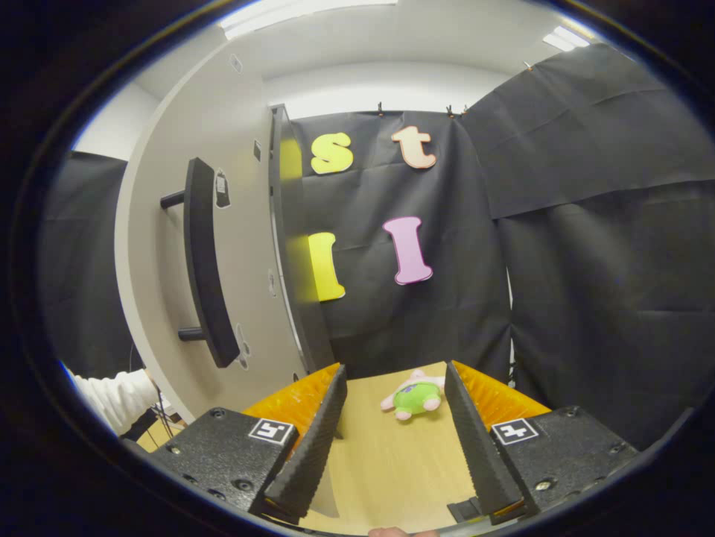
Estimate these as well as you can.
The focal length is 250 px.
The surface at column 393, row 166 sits 94.8 cm from the camera.
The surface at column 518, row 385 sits 82.6 cm from the camera.
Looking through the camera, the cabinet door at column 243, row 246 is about 29.4 cm away.
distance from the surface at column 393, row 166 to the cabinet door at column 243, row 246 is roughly 85.9 cm
